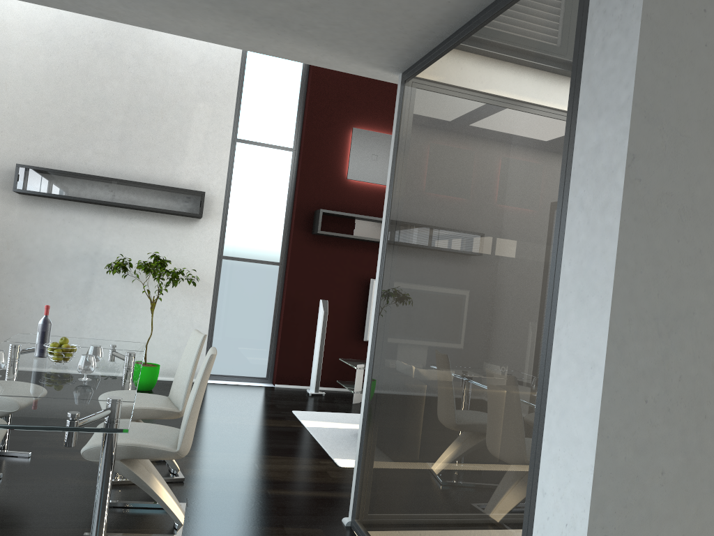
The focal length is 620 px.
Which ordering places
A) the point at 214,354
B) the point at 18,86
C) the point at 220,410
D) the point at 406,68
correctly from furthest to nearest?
the point at 18,86
the point at 220,410
the point at 406,68
the point at 214,354

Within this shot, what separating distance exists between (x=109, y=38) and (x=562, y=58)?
6504mm

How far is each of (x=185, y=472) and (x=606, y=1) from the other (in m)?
3.76

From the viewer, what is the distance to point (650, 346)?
1.81 meters

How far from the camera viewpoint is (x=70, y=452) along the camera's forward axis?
4382 mm

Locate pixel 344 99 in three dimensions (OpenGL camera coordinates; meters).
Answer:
(-0.17, 2.19, -8.06)

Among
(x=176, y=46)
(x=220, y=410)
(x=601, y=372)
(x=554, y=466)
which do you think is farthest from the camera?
(x=176, y=46)

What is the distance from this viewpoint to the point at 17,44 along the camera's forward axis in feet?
22.7

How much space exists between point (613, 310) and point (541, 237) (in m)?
0.45

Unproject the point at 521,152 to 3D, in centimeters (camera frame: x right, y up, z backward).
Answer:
(62, 43, -232)

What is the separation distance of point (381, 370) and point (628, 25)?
7.15ft

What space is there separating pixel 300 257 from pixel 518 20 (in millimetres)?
5678

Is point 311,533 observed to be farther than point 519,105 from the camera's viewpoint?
Yes

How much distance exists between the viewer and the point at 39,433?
4757 mm

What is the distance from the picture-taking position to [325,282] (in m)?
8.01

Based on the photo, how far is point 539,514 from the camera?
196 centimetres

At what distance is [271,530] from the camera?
345 cm

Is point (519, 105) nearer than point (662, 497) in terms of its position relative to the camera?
No

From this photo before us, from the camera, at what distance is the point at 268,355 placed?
26.3 ft

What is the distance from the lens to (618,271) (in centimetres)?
177

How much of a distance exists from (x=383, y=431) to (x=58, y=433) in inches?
114

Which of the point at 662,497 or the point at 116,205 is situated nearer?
the point at 662,497

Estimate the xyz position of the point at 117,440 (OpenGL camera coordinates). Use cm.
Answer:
(-117, -84, -302)
